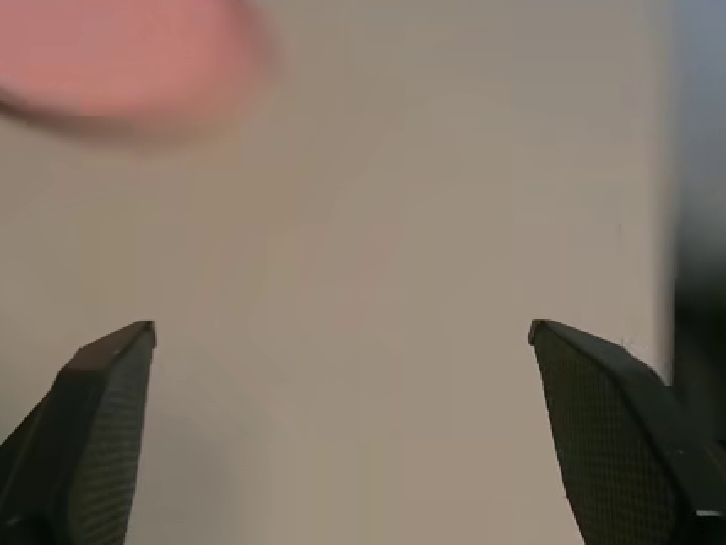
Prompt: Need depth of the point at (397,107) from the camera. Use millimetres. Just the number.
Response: 394

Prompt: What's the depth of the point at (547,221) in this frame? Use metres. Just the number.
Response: 0.38

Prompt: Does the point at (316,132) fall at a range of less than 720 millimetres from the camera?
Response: yep

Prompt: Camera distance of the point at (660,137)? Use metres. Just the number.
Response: 0.49

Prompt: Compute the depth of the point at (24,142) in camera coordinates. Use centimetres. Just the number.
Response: 28

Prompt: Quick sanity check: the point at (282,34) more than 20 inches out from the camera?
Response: nope

